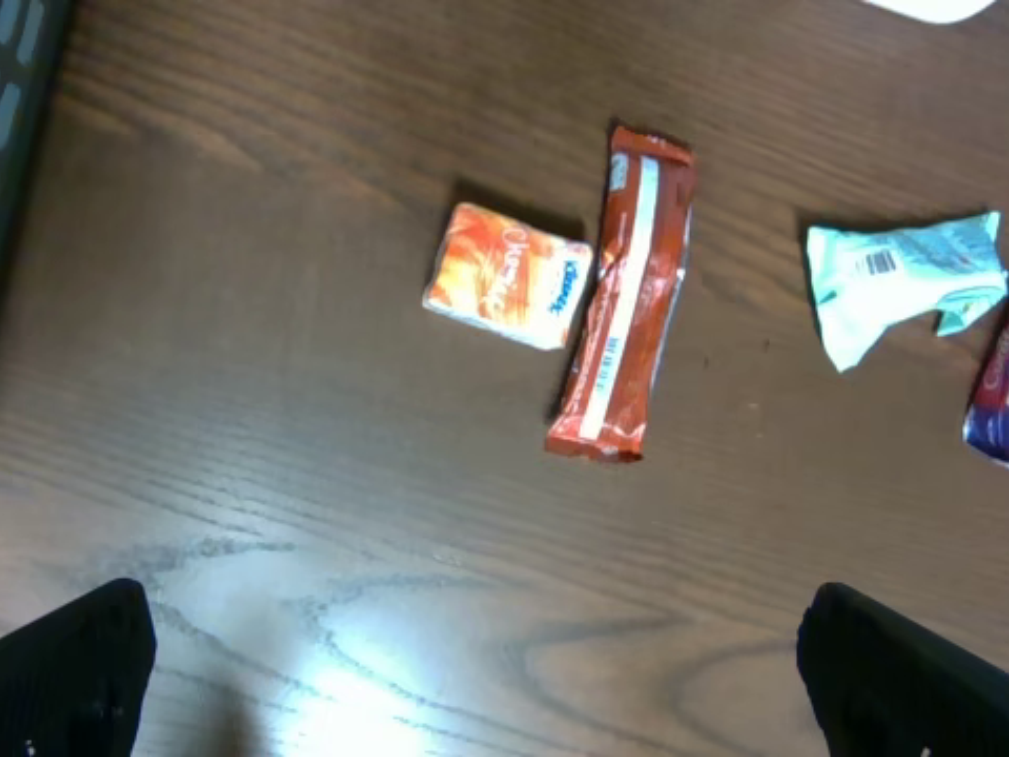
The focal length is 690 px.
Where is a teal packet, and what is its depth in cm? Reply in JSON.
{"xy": [894, 274], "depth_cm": 36.3}
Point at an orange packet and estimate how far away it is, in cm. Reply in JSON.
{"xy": [600, 423], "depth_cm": 34.9}
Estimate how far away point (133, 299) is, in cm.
33.9
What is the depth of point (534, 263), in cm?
33.5
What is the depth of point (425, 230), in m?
0.357
